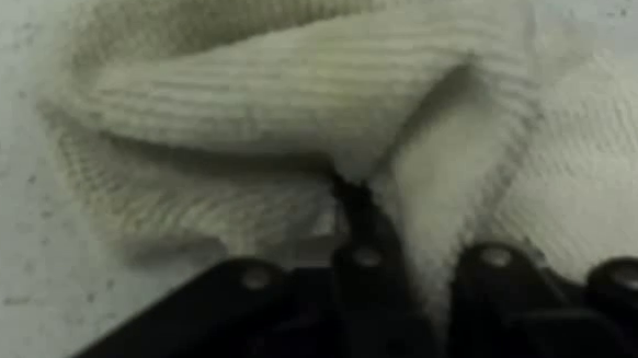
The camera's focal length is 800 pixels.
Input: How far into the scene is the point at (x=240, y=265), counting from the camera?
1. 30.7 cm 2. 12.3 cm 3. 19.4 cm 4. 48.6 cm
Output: 2
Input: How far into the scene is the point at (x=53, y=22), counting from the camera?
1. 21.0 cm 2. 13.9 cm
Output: 2
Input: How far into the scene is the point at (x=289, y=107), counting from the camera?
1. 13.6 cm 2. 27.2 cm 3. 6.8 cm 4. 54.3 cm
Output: 1
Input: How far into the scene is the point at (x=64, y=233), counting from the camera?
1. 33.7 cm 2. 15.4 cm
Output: 2
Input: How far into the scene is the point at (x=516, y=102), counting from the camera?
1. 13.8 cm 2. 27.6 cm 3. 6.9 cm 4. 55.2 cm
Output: 1
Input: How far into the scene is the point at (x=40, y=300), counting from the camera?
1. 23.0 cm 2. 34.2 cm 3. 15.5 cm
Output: 3
